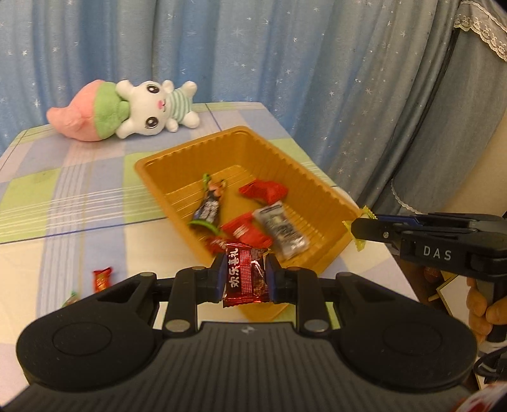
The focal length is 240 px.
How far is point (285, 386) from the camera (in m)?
0.039
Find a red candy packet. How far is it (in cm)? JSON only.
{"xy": [266, 190], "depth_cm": 35.1}
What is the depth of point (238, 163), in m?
0.433
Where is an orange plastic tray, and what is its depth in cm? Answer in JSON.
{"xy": [236, 155], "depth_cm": 42.6}
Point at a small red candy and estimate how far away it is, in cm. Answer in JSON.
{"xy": [101, 276], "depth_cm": 23.4}
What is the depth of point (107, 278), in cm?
23.9
